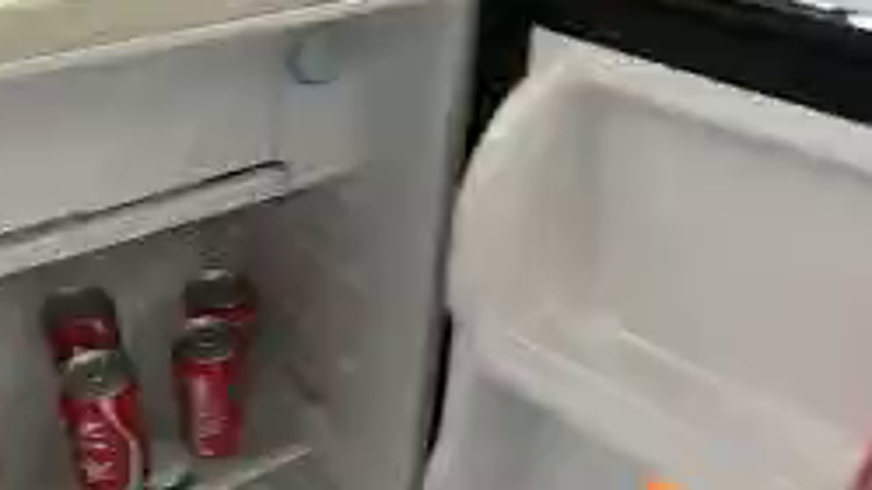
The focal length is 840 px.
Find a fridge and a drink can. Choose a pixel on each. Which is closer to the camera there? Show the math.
Fridge: pixel (583, 229), depth ≈ 41.0 cm
Drink can: pixel (208, 351), depth ≈ 61.4 cm
Comparison: 41.0 < 61.4
Closer: fridge
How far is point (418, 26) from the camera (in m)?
0.441
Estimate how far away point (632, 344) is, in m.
0.413
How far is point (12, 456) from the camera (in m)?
0.706
